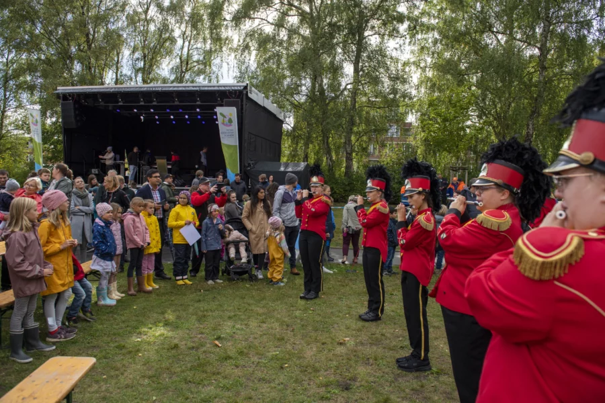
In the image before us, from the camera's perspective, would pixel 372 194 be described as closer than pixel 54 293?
No

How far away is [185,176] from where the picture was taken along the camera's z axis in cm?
1917

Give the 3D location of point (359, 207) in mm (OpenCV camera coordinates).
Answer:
(829, 93, 6238)

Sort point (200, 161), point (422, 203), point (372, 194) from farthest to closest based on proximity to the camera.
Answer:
point (200, 161)
point (372, 194)
point (422, 203)

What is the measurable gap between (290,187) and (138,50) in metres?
24.6

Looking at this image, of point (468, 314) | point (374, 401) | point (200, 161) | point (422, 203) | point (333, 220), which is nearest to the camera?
point (468, 314)

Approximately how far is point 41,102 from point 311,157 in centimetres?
1635

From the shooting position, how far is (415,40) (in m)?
24.7

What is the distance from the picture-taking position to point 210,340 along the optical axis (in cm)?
529

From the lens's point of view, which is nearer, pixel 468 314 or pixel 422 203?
pixel 468 314

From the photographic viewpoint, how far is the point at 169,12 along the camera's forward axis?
28062 millimetres

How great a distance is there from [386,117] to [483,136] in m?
5.39

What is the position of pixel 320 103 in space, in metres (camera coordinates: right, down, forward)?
(1.05, -5.57, 24.20)

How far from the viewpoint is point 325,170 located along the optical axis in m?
25.6

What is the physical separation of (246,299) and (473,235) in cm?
497

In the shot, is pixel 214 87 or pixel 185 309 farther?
pixel 214 87

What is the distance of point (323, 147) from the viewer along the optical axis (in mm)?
25844

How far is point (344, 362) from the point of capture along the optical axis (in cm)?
475

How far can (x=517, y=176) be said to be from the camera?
3020 mm

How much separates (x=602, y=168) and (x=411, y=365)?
3.79 metres

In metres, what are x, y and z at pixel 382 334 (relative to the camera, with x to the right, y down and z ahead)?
(1.04, 1.75, 5.61)

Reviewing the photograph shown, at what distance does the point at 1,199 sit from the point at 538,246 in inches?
359

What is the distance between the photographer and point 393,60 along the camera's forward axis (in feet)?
79.9
